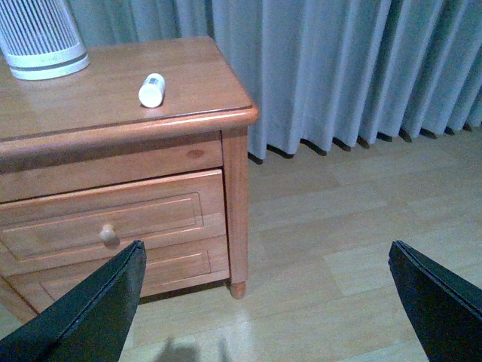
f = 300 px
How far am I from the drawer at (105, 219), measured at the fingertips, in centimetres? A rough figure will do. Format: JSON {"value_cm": 42}
